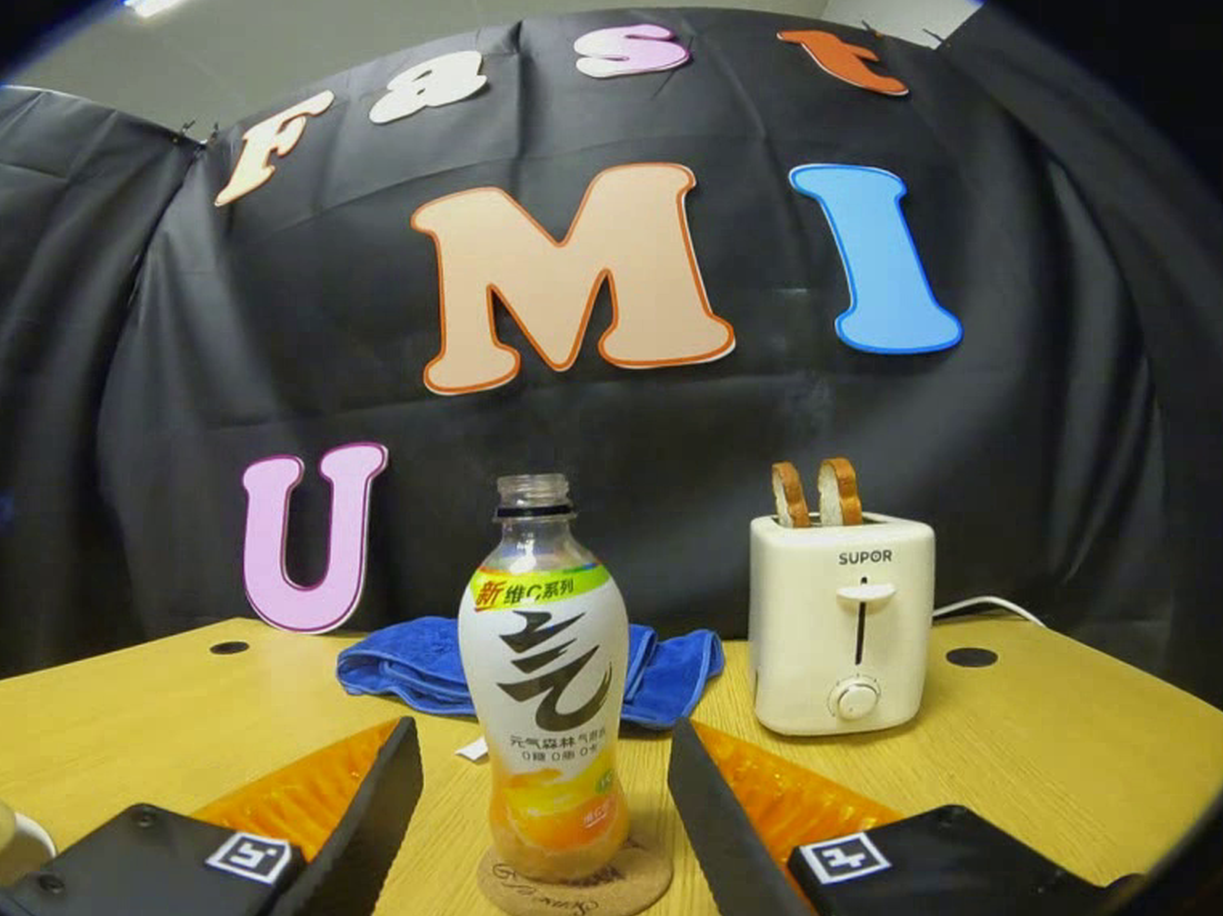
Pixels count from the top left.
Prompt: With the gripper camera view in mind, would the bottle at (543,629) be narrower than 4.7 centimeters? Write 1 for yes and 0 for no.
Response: 0

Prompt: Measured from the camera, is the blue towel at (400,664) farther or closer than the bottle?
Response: farther

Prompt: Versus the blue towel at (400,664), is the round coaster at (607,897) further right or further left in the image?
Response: right

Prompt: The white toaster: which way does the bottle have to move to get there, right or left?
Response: right

